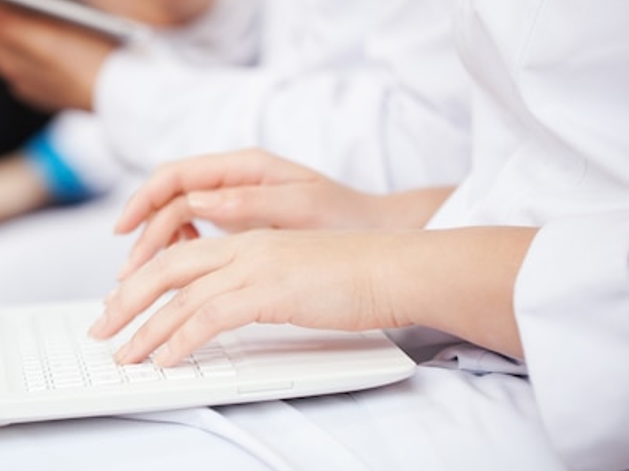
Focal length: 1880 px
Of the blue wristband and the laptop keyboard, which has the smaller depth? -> laptop keyboard
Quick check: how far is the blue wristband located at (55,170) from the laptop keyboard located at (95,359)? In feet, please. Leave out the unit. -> 2.5
